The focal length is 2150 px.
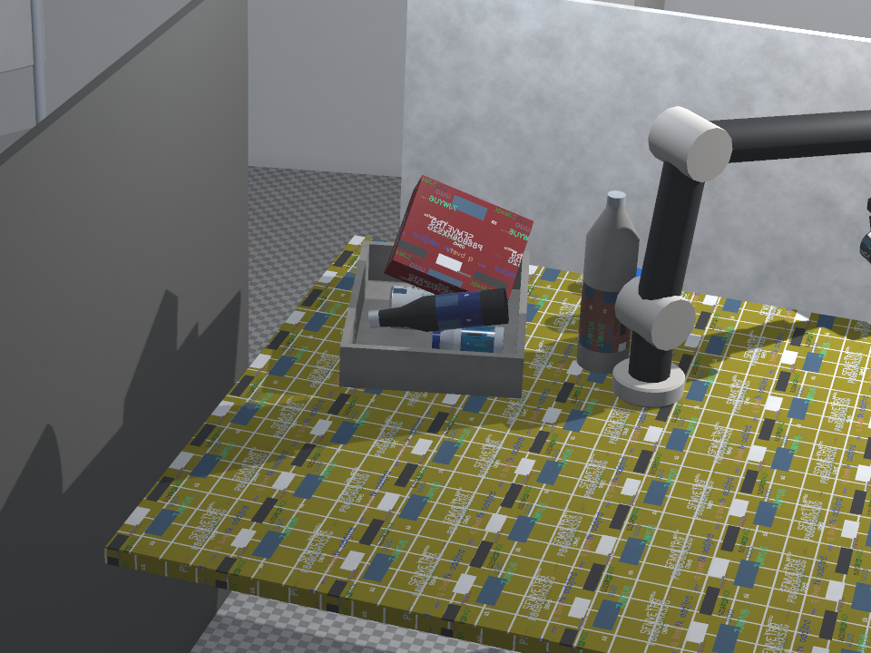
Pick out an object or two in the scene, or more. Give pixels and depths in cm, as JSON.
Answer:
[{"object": "bottle", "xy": [470, 339], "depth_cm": 358.7}]

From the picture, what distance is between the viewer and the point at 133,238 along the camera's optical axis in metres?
3.57

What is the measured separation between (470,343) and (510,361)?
0.399 feet

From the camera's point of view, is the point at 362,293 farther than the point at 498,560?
Yes

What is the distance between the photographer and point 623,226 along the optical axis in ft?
11.47

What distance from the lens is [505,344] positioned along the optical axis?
3.68 metres

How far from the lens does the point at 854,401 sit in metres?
3.55

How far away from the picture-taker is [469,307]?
11.658 feet

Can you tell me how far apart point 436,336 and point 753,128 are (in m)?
0.64

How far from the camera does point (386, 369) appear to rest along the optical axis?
3.51m

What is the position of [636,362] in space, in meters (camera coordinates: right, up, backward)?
(0.328, -0.059, -3.506)

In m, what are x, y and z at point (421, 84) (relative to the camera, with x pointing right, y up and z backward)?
(-0.028, 0.476, -4.224)

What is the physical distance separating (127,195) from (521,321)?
685mm

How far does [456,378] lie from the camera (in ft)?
11.51

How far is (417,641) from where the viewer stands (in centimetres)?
427.1

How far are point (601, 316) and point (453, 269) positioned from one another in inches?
10.43

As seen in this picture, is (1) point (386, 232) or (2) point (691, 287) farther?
(1) point (386, 232)

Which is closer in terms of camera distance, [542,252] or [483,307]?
[483,307]
